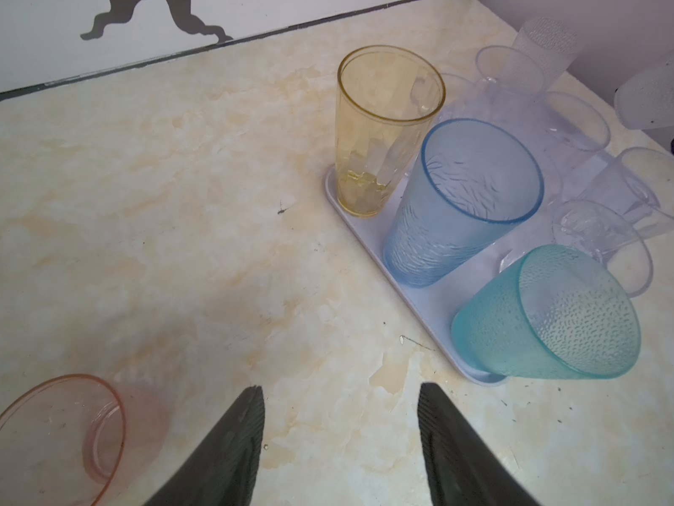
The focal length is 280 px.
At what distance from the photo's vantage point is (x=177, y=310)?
26.6cm

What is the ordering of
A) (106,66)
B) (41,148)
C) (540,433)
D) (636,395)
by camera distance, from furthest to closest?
(106,66), (41,148), (636,395), (540,433)

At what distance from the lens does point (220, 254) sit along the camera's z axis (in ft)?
0.96

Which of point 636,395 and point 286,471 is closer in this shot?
point 286,471

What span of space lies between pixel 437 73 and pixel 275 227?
0.667 feet

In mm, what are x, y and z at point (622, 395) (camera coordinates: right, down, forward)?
(274, 128, 275)

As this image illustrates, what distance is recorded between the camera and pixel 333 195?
1.057ft

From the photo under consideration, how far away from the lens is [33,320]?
0.25m

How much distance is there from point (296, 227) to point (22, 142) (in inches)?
12.95

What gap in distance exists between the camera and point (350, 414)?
0.25 m

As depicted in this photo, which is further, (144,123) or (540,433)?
(144,123)

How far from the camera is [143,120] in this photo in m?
0.35

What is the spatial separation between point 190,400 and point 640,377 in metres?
0.42

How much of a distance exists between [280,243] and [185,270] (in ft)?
0.31

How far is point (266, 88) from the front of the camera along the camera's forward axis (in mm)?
396

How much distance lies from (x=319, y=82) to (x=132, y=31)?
27.0cm

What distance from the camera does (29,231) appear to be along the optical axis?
0.28m

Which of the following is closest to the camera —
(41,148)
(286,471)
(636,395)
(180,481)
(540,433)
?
(180,481)

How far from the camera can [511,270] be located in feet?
0.64

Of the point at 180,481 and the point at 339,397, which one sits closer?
the point at 180,481

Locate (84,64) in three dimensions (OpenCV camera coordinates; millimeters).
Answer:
(-354, -247, 388)

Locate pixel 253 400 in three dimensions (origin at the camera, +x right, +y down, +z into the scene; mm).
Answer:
(-25, 41, 87)

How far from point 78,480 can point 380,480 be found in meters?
0.22
